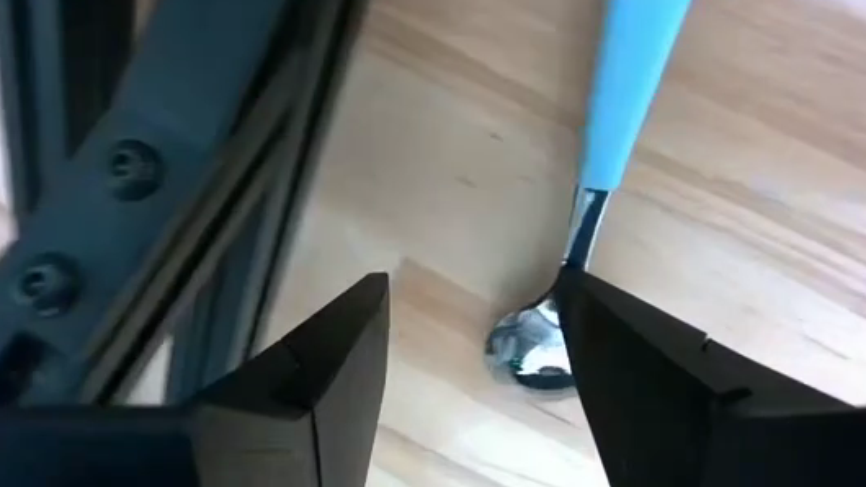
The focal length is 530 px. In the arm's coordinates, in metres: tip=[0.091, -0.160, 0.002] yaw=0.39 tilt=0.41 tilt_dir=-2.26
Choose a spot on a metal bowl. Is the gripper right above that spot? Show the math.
Metal bowl: pixel (536, 350)
Going straight down, the gripper lands at: (497, 250)
Error right in the picture ≈ 0.012 m
Error up in the picture ≈ -0.023 m
Picture right, in the arm's axes = (cos(yaw), sin(yaw)) = (cos(0.39), sin(0.39)) = (0.925, 0.380)
Picture up, in the arm's axes = (-sin(yaw), cos(yaw)) = (-0.380, 0.925)
Move = error right * picture right + error up * picture up = 0.012 * (0.925, 0.380) + (-0.023) * (-0.380, 0.925) = (0.020, -0.017) m
New position = tip + move = (0.091, -0.160) + (0.020, -0.017) = (0.111, -0.177) m
Distance to move = sqrt(0.020^2 + (-0.017)^2) = 0.026 m
Lined up (within 0.02 m)? 0.026 >= 0.02, so no
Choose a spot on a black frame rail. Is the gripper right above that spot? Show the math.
Black frame rail: pixel (196, 180)
Going straight down, the gripper lands at: (497, 250)
Error right in the picture ≈ -0.035 m
Error up in the picture ≈ 0.036 m
Picture right, in the arm's axes = (cos(yaw), sin(yaw)) = (cos(0.39), sin(0.39)) = (0.925, 0.380)
Picture up, in the arm's axes = (-sin(yaw), cos(yaw)) = (-0.380, 0.925)
Move = error right * picture right + error up * picture up = -0.035 * (0.925, 0.380) + 0.036 * (-0.380, 0.925) = (-0.046, 0.020) m
New position = tip + move = (0.091, -0.160) + (-0.046, 0.020) = (0.045, -0.140) m
Distance to move = sqrt((-0.046)^2 + 0.020^2) = 0.050 m
Lined up (within 0.02 m)? 0.050 >= 0.02, so no
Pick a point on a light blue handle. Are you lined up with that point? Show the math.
Light blue handle: pixel (646, 13)
Going straight down, the gripper lands at: (497, 250)
Error right in the picture ≈ 0.022 m
Error up in the picture ≈ 0.056 m
Picture right, in the arm's axes = (cos(yaw), sin(yaw)) = (cos(0.39), sin(0.39)) = (0.925, 0.380)
Picture up, in the arm's axes = (-sin(yaw), cos(yaw)) = (-0.380, 0.925)
Move = error right * picture right + error up * picture up = 0.022 * (0.925, 0.380) + 0.056 * (-0.380, 0.925) = (-0.001, 0.060) m
New position = tip + move = (0.091, -0.160) + (-0.001, 0.060) = (0.090, -0.100) m
Distance to move = sqrt((-0.001)^2 + 0.060^2) = 0.060 m
Lined up (within 0.02 m)? 0.060 >= 0.02, so no
